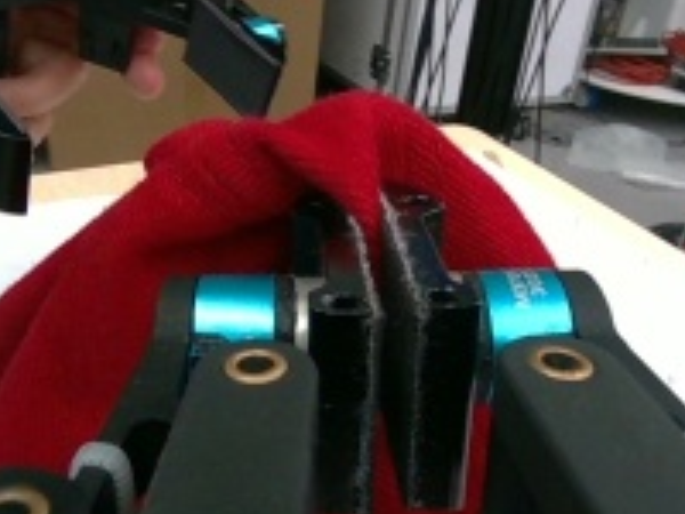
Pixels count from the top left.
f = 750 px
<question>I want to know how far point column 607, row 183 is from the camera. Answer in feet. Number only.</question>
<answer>7.3</answer>
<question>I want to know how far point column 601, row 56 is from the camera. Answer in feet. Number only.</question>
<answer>9.3</answer>
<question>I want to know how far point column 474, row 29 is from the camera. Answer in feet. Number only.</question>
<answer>4.7</answer>
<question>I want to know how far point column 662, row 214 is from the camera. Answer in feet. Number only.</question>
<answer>6.8</answer>
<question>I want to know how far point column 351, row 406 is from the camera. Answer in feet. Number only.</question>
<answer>0.3</answer>
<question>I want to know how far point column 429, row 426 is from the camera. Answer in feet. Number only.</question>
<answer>0.3</answer>
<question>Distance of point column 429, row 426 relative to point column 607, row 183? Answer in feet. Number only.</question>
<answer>7.5</answer>
